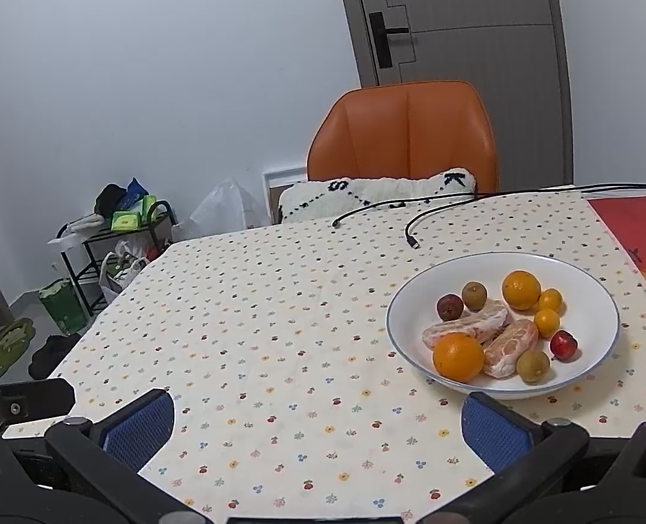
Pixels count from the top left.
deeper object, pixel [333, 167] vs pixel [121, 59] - Pixel [121, 59].
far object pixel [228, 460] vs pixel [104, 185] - Pixel [104, 185].
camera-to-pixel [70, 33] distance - 5.7 ft.
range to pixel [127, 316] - 1.9 ft.
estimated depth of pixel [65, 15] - 5.6 ft.
